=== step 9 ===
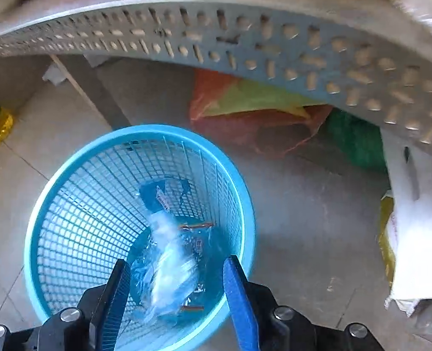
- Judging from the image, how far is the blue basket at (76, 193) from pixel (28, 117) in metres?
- Best guess: 0.686 metres.
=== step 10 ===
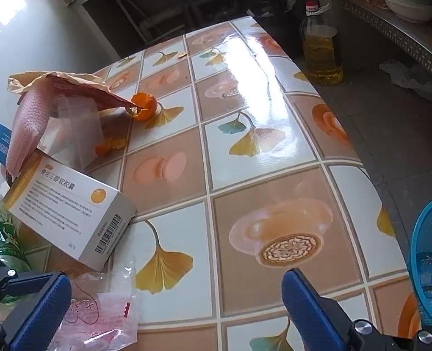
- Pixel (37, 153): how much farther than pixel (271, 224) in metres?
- 0.056 metres more distance.
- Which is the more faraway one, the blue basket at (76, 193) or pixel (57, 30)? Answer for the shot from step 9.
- The blue basket at (76, 193) is deeper.
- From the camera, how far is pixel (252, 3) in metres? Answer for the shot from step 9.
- I'd estimate 0.104 metres.
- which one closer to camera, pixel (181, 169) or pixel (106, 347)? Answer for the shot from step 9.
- I'd say pixel (106, 347).
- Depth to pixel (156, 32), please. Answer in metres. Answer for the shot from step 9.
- 0.153 metres from the camera.
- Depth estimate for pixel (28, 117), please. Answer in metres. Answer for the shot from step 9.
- About 0.725 metres from the camera.
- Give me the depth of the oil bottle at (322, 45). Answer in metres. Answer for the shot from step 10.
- Roughly 0.871 metres.
